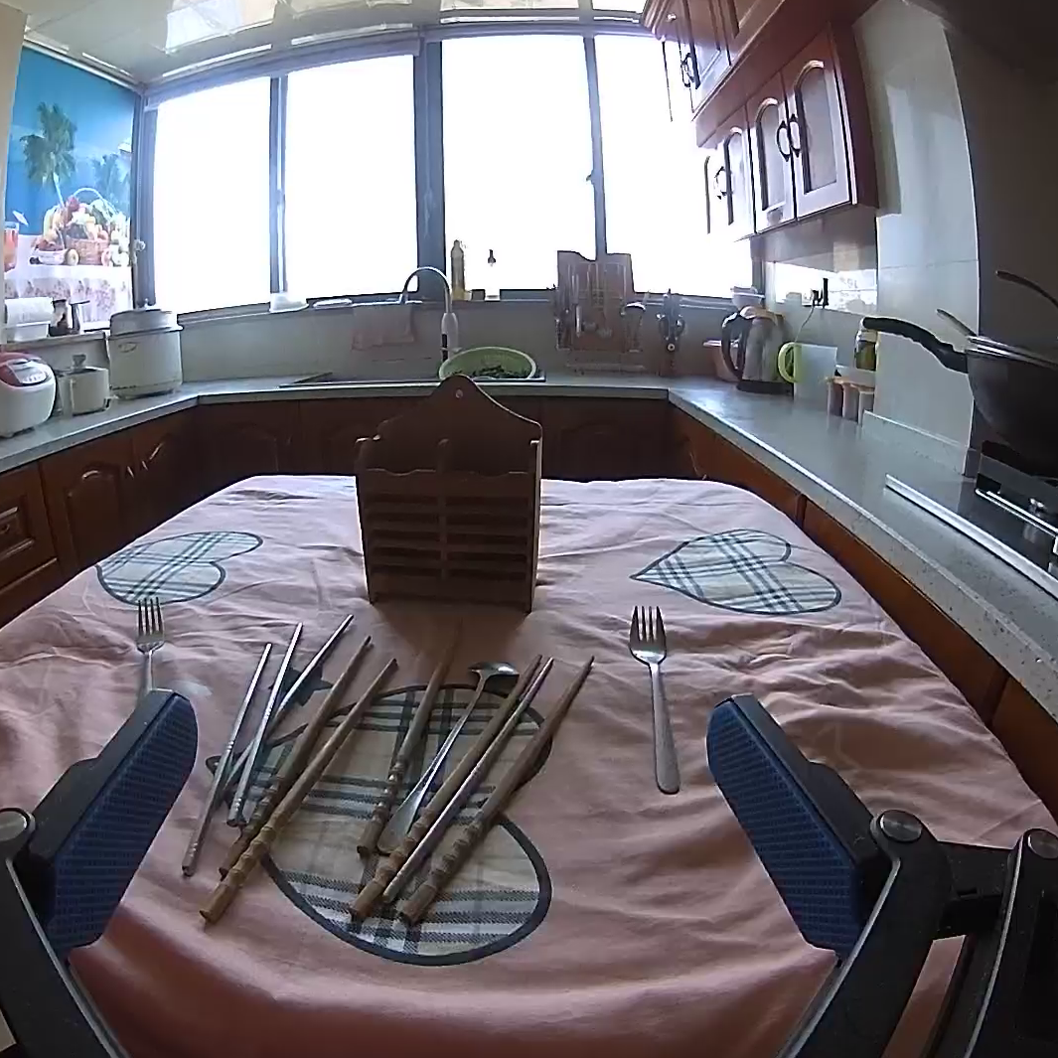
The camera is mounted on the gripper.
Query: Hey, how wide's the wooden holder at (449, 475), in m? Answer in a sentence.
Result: The span of the wooden holder at (449, 475) from edge to edge is 0.147 m.
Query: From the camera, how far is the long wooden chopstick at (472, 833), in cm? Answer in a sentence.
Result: The long wooden chopstick at (472, 833) is at a depth of 26.4 cm.
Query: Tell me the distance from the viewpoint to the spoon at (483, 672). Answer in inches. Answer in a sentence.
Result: In this image, the depth of the spoon at (483, 672) is roughly 15.6 in.
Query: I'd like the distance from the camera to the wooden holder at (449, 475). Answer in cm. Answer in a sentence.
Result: The wooden holder at (449, 475) appears at a camera distance of 47.7 cm.
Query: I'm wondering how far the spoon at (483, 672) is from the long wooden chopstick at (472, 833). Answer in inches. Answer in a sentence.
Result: distance from the long wooden chopstick at (472, 833) to the spoon at (483, 672) is roughly 5.6 in
